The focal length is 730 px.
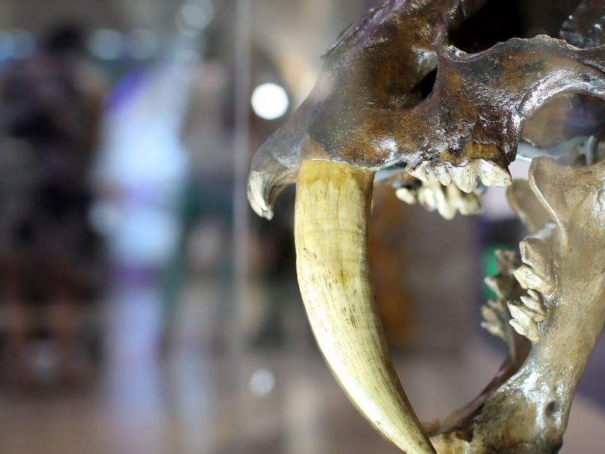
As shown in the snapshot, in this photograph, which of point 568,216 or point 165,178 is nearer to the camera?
point 568,216

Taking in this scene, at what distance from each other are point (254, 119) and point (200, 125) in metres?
1.03

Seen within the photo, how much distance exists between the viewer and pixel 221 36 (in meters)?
3.24

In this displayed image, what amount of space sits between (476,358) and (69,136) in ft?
6.57

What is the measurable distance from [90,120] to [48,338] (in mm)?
992

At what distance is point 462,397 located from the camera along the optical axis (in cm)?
186

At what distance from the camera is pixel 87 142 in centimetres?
337

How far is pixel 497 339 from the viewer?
6.53 ft

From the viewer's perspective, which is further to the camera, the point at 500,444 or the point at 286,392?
the point at 286,392

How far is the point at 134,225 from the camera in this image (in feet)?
12.6

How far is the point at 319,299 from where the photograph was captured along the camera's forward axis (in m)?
0.72

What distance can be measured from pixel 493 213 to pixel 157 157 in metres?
2.14

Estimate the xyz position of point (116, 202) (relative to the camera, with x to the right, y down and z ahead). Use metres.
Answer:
(-0.96, -0.12, 3.78)

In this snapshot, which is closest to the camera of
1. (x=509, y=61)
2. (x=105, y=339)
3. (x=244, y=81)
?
(x=509, y=61)

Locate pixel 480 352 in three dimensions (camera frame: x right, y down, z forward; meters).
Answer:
(0.57, 0.40, 2.29)

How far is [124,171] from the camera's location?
12.4 feet

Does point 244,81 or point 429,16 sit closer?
point 429,16

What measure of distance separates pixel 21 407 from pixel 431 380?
4.69 feet

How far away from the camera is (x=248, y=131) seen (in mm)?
2119

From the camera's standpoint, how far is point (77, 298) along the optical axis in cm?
330

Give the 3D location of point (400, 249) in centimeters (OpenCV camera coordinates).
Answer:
(38, 9, 281)

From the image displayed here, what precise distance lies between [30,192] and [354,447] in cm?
194

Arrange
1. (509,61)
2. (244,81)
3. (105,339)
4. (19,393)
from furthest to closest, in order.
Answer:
(105,339) > (19,393) > (244,81) > (509,61)
